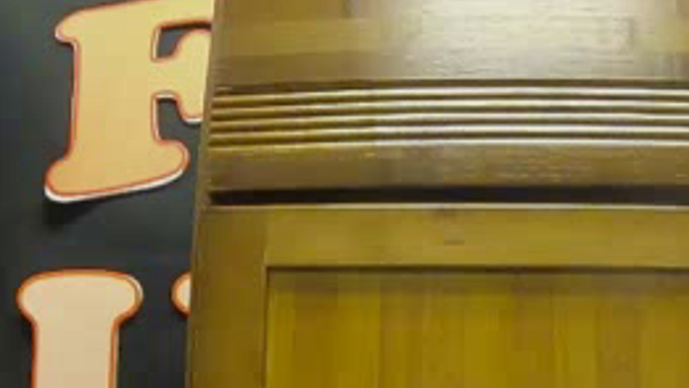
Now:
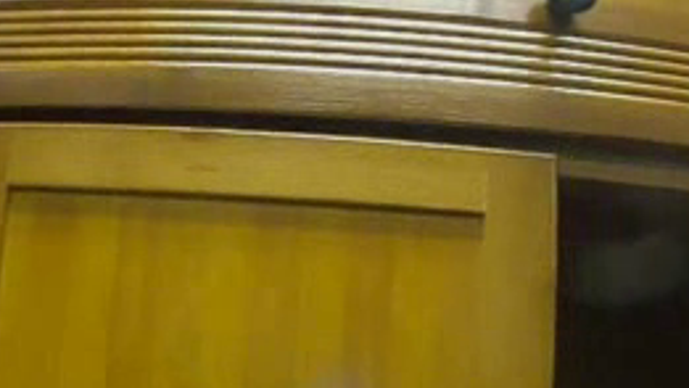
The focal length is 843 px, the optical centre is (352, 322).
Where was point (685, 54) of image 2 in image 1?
out of view
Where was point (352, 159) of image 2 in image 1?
[593, 226]
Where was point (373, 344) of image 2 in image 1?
out of view
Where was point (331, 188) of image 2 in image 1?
[577, 255]
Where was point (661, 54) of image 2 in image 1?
out of view
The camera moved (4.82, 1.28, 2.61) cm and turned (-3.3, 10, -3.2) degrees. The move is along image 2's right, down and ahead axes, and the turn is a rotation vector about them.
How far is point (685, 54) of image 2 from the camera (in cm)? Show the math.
Same point in image 1: out of view, so can't triangulate
Depth ~ 38.5 cm
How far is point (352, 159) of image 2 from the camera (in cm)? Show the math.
Same point in image 1: (593, 226)
Lens distortion: too large to triangulate
Depth ~ 36.5 cm
